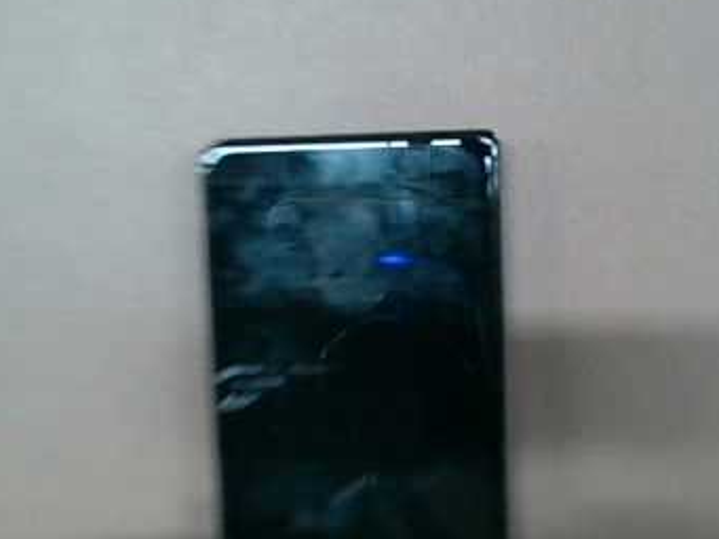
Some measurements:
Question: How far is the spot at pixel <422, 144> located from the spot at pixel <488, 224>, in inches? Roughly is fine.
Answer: 1 inch

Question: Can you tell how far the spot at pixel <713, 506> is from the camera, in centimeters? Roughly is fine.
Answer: 21 centimeters

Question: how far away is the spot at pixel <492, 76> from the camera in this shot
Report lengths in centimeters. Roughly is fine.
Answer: 20 centimeters

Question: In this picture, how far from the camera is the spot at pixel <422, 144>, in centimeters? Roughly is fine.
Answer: 19 centimeters

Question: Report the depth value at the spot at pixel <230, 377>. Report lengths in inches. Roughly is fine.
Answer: 8 inches

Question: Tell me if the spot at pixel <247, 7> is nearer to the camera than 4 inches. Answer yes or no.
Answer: No

